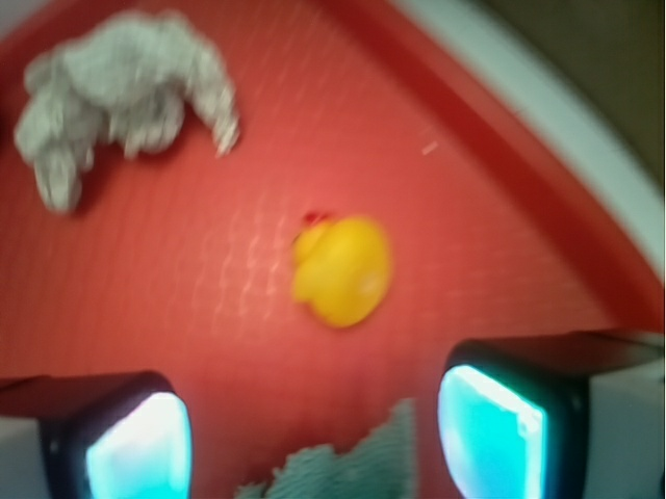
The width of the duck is 3 centimeters.
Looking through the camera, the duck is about 10 centimeters away.
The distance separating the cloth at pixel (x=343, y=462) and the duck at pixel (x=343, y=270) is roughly 6 centimeters.
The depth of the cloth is 10 centimeters.
